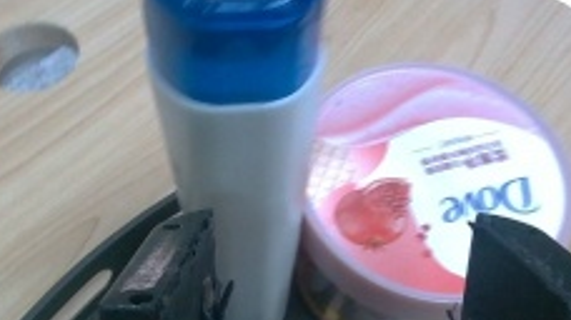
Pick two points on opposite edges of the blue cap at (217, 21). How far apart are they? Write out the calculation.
Real size ≈ 2.9 cm
Endpoints: (146, 21), (319, 21)
Size in pixels = 319 - 146 = 173 px
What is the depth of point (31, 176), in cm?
25.8
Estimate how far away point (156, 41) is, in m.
0.093
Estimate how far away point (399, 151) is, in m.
0.186
